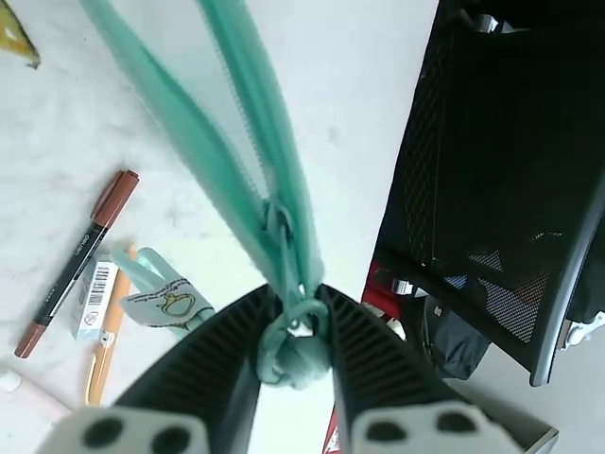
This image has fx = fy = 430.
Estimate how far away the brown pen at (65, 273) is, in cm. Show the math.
Real size ≈ 14.7 cm
Endpoints: (15, 354), (131, 170)
Size in pixels = sqrt((131 - 15)^2 + (354 - 170)^2) = 218 px
Distance from the camera = focal length * real size / size in pixels = 430 * 14.7 / 218 = 29.0 cm
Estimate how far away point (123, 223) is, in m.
0.306
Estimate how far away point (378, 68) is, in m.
0.410
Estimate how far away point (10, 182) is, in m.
0.256
